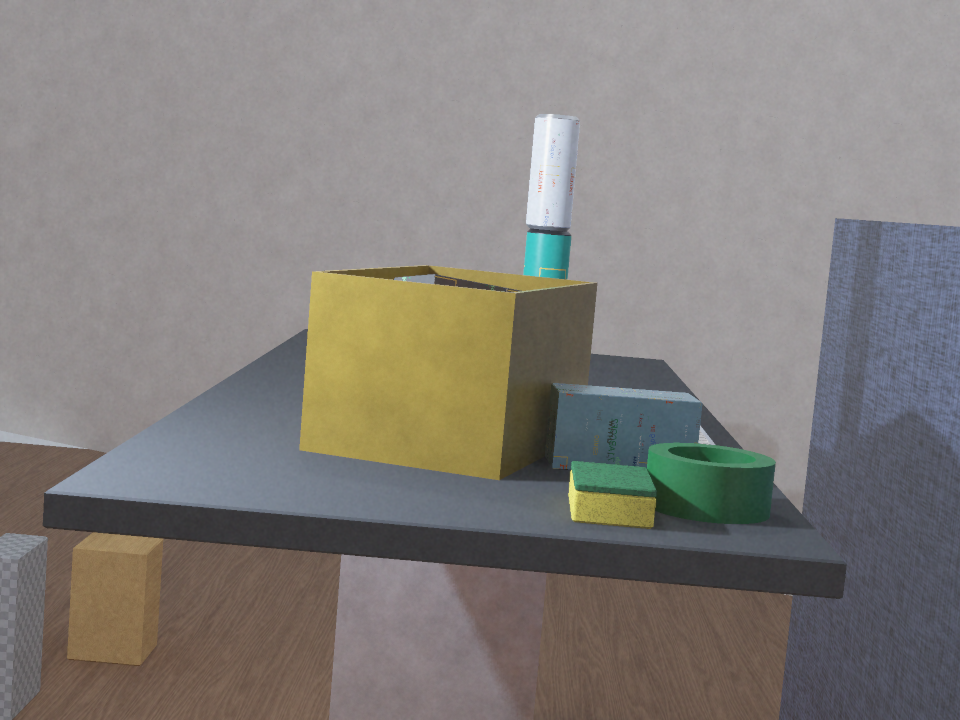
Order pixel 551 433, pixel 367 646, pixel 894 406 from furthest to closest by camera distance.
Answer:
pixel 367 646
pixel 894 406
pixel 551 433

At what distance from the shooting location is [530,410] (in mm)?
1370

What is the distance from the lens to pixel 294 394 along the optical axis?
1.708 m

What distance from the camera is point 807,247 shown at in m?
4.475

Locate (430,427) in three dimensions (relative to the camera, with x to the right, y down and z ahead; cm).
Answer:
(-4.5, 6.2, 131.6)

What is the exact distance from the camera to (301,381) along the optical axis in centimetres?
182.2

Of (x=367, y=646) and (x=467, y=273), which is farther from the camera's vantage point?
(x=367, y=646)

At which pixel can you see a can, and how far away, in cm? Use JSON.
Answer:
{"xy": [553, 172], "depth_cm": 167.0}

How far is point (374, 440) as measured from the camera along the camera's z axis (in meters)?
1.335

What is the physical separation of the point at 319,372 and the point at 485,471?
18.5 cm

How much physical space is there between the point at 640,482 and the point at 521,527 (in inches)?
4.63

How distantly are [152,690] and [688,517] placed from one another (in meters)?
2.349

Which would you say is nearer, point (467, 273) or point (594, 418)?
point (594, 418)

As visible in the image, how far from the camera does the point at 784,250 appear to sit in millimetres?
4510

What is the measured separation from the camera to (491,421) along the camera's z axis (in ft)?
4.255

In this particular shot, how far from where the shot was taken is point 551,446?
1.393 m

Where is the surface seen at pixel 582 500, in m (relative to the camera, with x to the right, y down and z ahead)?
(0.082, 0.113, 1.151)

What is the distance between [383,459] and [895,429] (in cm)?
90.1
